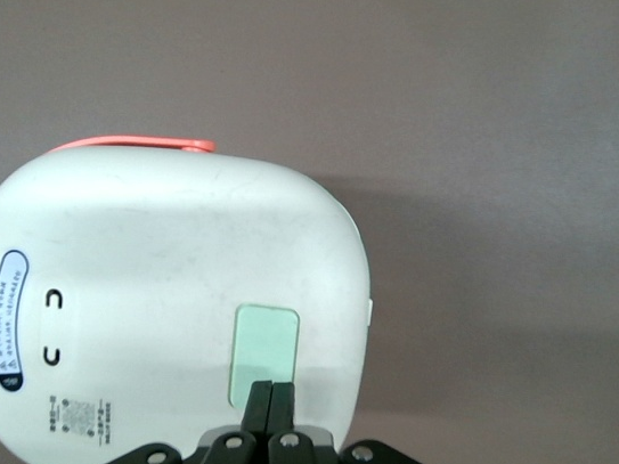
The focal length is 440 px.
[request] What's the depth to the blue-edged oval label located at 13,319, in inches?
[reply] Maybe 7.3in.
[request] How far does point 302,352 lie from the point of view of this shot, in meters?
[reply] Approximately 0.177m.
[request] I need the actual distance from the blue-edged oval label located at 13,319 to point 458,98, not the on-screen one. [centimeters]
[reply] Just about 31.7cm.
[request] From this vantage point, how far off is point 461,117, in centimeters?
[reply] The camera is 33.8cm from point 461,117.
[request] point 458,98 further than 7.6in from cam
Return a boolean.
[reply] True
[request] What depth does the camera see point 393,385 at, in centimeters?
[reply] Maybe 35.4cm.
